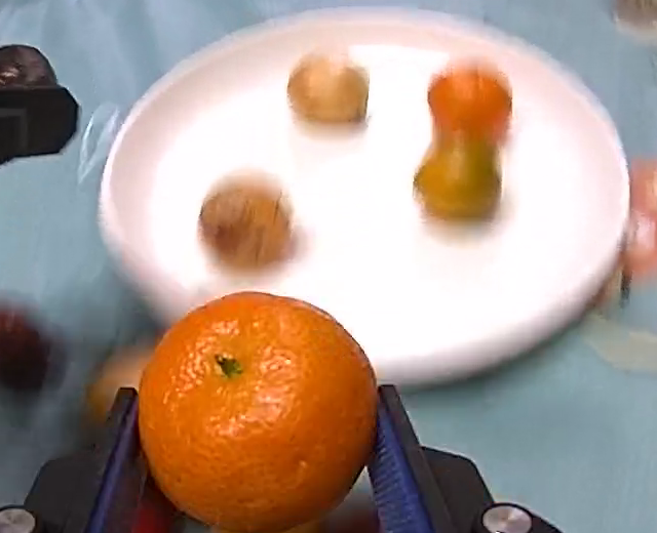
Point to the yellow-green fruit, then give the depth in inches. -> x=458, y=180, 10.8 inches
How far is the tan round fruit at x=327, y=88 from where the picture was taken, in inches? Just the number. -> 13.1
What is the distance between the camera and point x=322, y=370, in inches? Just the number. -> 4.2
